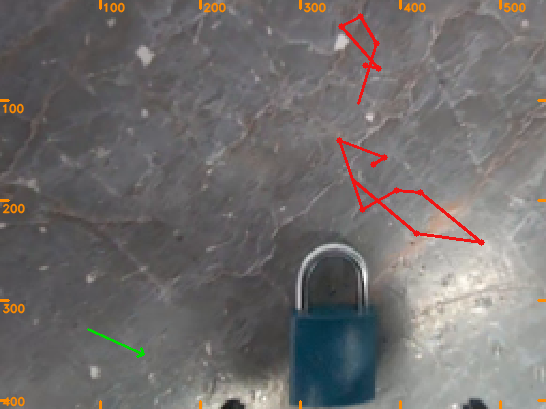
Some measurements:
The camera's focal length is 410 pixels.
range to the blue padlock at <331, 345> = 11.2 cm.
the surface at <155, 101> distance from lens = 11.9 cm.
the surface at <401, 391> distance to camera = 12.4 cm.
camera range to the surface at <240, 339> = 12.6 cm.
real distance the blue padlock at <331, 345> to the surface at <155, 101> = 7.8 cm.
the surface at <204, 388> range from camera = 12.9 cm.
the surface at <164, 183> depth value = 12.2 cm.
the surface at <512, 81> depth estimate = 11.0 cm.
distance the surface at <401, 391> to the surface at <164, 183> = 9.1 cm.
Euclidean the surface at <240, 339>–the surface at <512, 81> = 10.7 cm.
